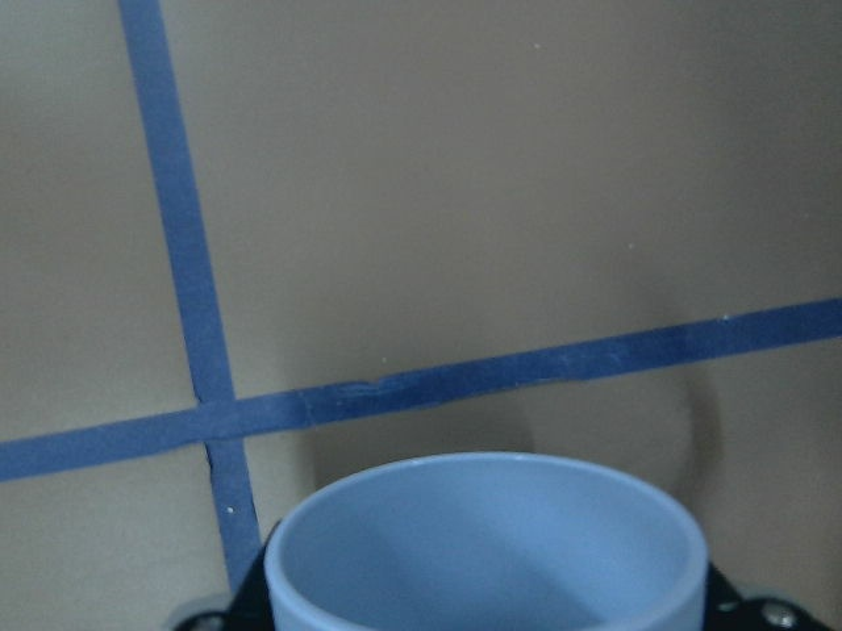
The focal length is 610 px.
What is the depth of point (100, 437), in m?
0.155
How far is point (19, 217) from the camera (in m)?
0.152
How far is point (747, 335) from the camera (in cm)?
15.3
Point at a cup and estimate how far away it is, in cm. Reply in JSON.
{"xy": [457, 542], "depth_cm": 13.7}
